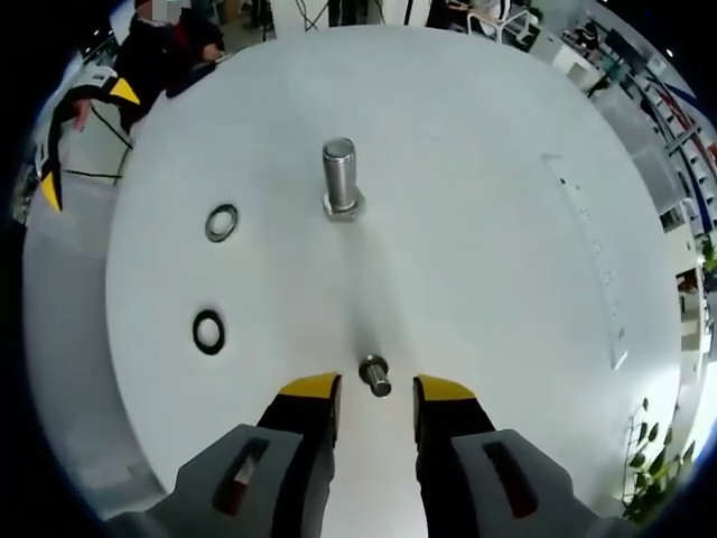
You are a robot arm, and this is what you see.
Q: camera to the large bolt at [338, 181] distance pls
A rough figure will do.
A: 5 in
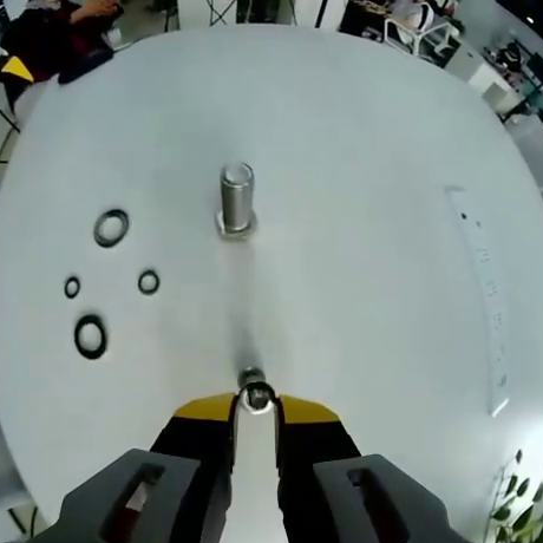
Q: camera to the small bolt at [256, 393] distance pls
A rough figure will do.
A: 5 in
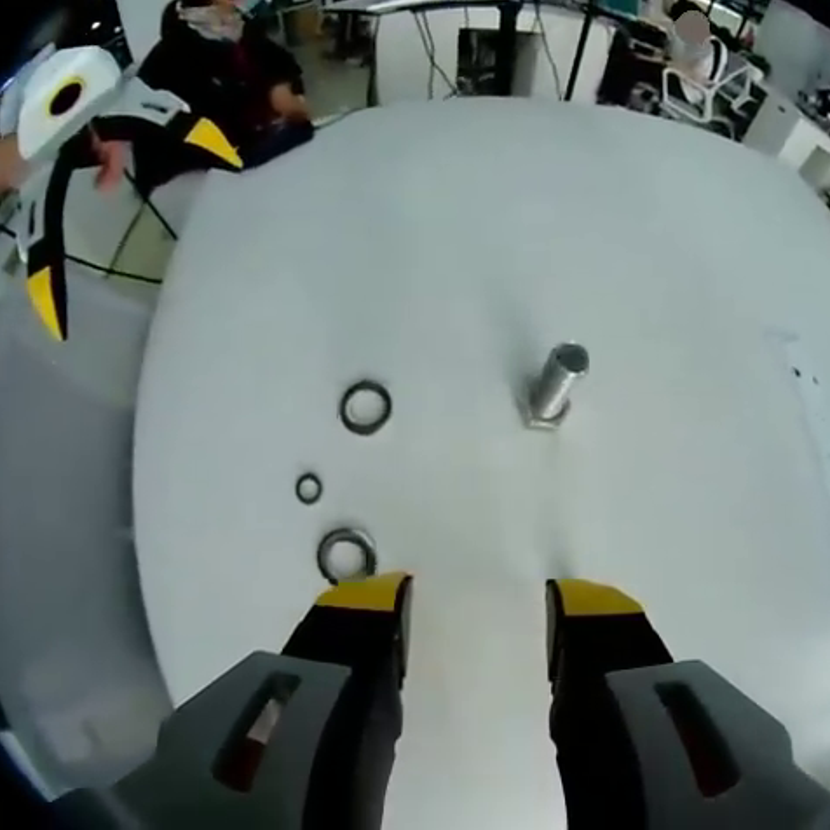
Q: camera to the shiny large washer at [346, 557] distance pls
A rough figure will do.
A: 7 in
